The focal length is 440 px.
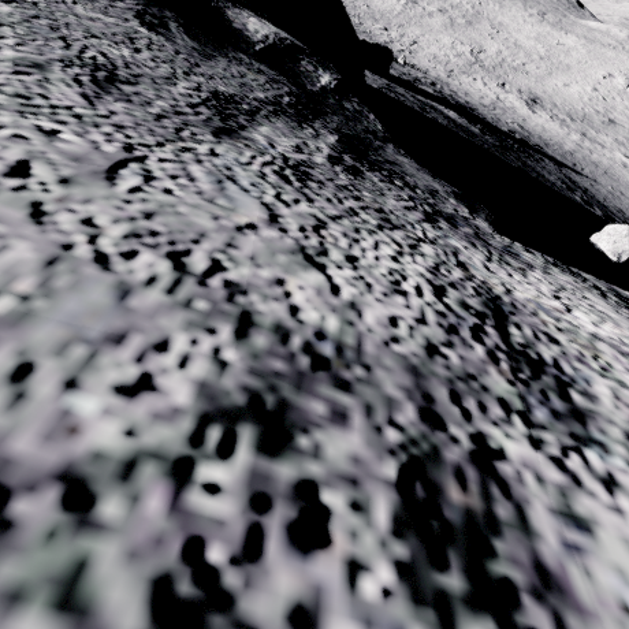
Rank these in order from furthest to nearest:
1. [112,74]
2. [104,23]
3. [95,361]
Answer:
[104,23] > [112,74] > [95,361]

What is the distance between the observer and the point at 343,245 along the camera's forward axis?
0.96 meters

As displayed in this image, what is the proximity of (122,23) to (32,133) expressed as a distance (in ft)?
4.05

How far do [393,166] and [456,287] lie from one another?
1073 mm

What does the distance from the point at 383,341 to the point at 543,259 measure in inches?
46.8

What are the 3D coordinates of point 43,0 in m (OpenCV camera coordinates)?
(-0.98, -1.14, 1.52)

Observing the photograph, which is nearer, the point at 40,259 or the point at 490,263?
the point at 40,259

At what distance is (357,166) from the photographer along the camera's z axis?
1.61 metres

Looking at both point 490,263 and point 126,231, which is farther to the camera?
point 490,263

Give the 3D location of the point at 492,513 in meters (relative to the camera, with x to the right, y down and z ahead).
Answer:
(0.22, 0.24, 0.55)

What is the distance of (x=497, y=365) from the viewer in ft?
2.70

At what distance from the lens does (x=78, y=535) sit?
344mm

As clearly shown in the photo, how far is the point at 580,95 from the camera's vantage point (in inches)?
1630

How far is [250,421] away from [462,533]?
0.88 ft

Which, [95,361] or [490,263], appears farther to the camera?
[490,263]

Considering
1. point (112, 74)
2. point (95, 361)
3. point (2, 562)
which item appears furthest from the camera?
point (112, 74)

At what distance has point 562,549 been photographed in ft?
1.79

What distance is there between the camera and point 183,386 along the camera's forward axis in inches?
19.3

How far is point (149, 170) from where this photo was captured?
0.90 meters

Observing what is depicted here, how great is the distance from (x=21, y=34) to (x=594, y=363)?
1.71 m

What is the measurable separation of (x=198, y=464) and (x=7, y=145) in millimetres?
713

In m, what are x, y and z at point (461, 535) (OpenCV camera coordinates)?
(0.16, 0.25, 0.50)

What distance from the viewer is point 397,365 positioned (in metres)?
0.69
